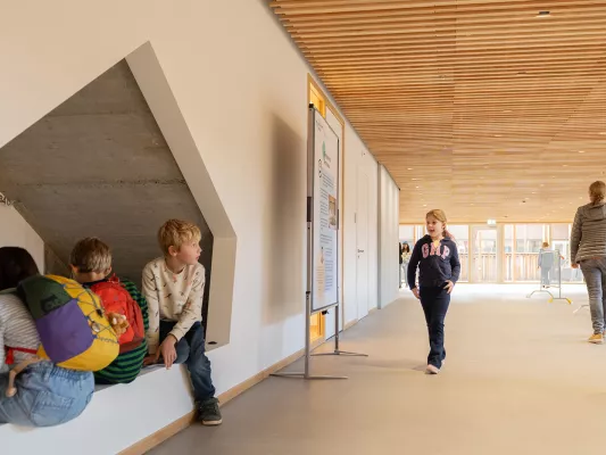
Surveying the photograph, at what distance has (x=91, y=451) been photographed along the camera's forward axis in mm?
2500

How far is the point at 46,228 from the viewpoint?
4.19m

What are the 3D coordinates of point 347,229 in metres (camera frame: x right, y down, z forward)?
(0.55, 0.02, 8.45)

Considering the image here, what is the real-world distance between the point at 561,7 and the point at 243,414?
12.3 ft

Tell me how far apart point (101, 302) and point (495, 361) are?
384 cm

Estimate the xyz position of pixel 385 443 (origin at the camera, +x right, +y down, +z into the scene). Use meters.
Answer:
(0.37, 0.96, 3.04)

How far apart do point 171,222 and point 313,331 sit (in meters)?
4.18

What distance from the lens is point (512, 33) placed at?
563 cm

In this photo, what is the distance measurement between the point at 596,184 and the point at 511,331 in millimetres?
2178

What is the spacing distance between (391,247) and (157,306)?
11.7 meters

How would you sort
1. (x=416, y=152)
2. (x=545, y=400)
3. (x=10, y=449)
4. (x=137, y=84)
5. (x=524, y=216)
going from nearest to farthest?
(x=10, y=449) < (x=137, y=84) < (x=545, y=400) < (x=416, y=152) < (x=524, y=216)

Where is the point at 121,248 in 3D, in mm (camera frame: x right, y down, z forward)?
(-1154, 134, 4403)

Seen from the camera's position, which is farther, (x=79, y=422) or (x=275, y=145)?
(x=275, y=145)

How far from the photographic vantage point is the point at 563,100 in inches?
311

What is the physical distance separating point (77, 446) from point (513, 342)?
530cm

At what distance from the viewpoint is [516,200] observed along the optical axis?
20.3 meters

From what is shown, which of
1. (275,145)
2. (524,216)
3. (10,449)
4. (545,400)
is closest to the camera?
(10,449)

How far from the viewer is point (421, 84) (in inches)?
285

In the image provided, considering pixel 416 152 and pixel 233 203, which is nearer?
pixel 233 203

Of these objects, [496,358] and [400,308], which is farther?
[400,308]

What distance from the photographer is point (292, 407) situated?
376 centimetres

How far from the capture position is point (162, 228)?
3.30m

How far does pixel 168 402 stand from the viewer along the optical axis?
315 cm
